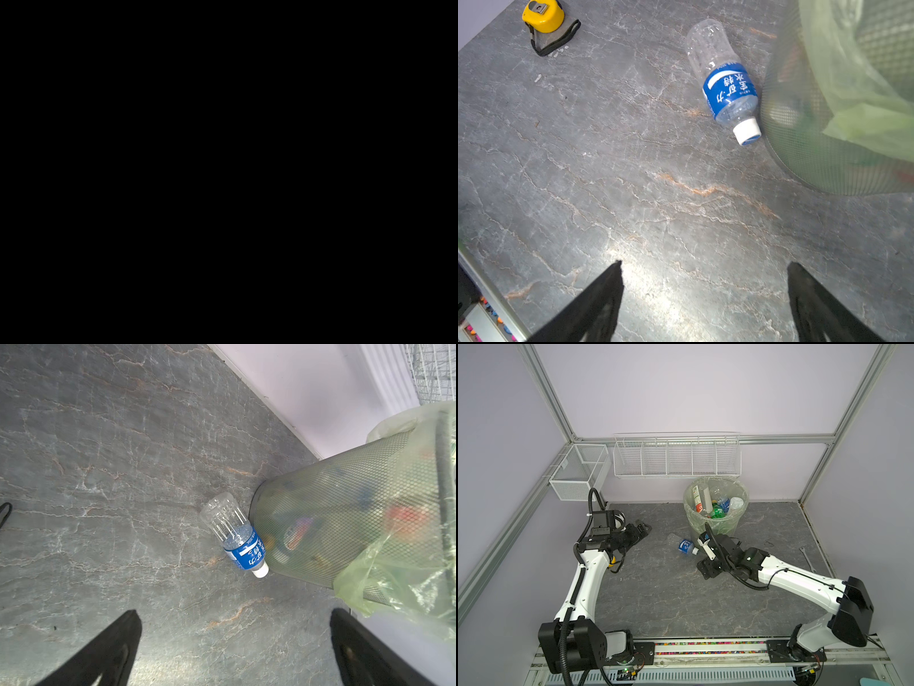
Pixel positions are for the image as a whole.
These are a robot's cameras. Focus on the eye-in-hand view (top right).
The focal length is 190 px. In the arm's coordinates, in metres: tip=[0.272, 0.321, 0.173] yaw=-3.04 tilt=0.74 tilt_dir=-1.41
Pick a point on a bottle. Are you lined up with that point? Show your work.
Bottle: pixel (724, 80)
Spot straight below the gripper: (714, 244)
Gap right in the picture ≈ 0.014 m
Gap up in the picture ≈ 0.179 m
Picture right, in the arm's axes = (cos(yaw), sin(yaw)) = (cos(-3.04), sin(-3.04)) = (-0.995, -0.101)
Picture up, in the arm's axes = (-sin(yaw), cos(yaw)) = (0.101, -0.995)
Move = gap right × picture right + gap up × picture up = 0.014 × (-0.995, -0.101) + 0.179 × (0.101, -0.995) = (0.004, -0.180) m
New position = tip + move = (0.272, 0.321) + (0.004, -0.180) = (0.276, 0.141) m
Length of the move = √(0.004² + (-0.180)²) = 0.180 m
Lined up (within 0.02 m)? 0.180 ≥ 0.02, so no
